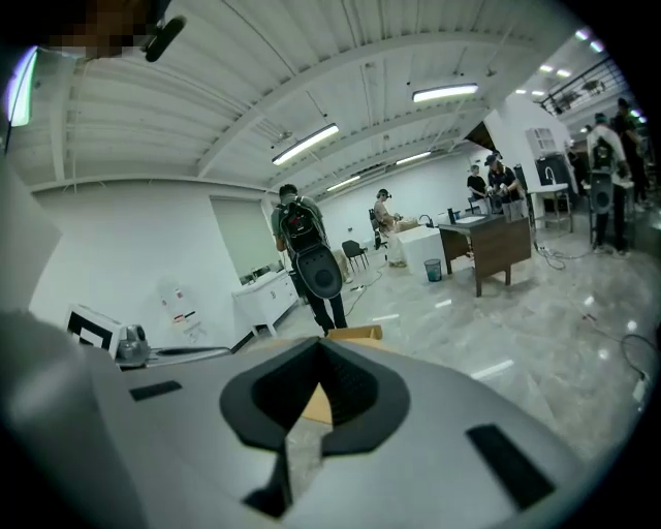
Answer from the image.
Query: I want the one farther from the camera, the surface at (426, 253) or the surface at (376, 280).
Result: The surface at (376, 280).
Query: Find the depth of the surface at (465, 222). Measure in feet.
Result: Approx. 4.2 feet.
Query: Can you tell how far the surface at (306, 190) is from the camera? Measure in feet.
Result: Approx. 16.0 feet.
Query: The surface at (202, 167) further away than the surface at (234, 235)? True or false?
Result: False.
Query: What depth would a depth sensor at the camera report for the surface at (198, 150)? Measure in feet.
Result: Approx. 5.0 feet.
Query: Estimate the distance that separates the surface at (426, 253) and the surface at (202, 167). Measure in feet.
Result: Approx. 11.9 feet.
